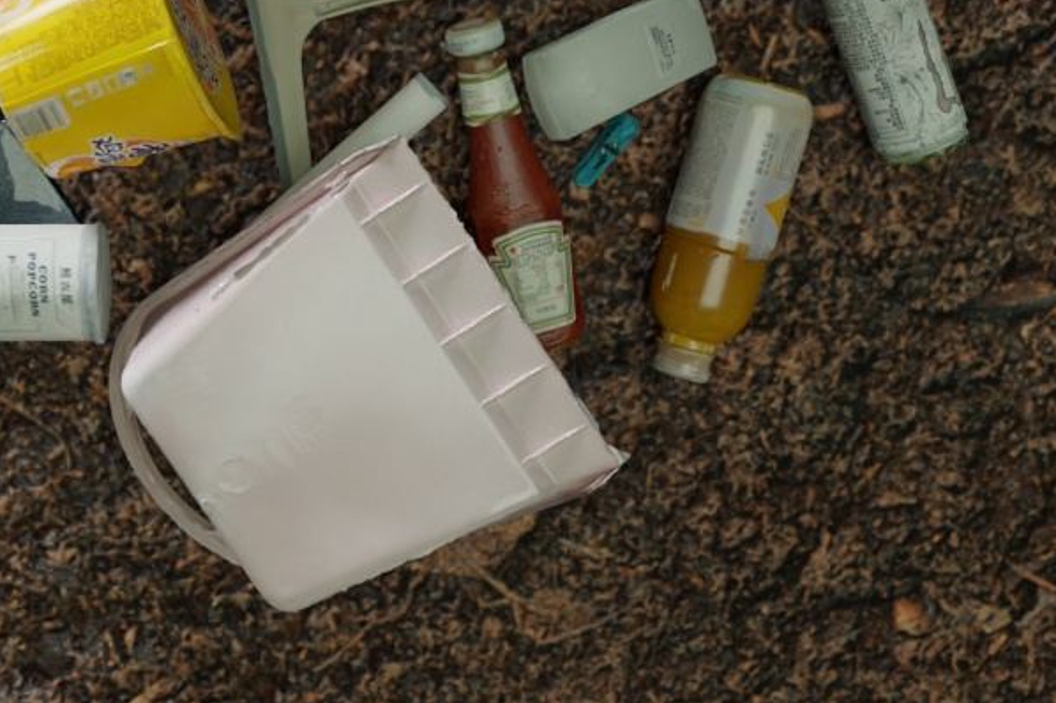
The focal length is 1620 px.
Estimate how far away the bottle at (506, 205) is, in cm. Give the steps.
Edge pixels: (477, 17), (550, 350)
Physical span ≈ 20.6 cm
Span in pixels = √((550 − 477)² + (350 − 17)²) = 341 px
Depth = focal length × physical span ÷ span in pixels = 1620 × 20.6 ÷ 341 = 97.9 cm
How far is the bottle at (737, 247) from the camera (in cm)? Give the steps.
Edge pixels: (767, 81), (679, 379)
Physical span ≈ 19.2 cm
Span in pixels = √((767 − 679)² + (379 − 81)²) = 311 px
Depth = focal length × physical span ÷ span in pixels = 1620 × 19.2 ÷ 311 = 100.0 cm
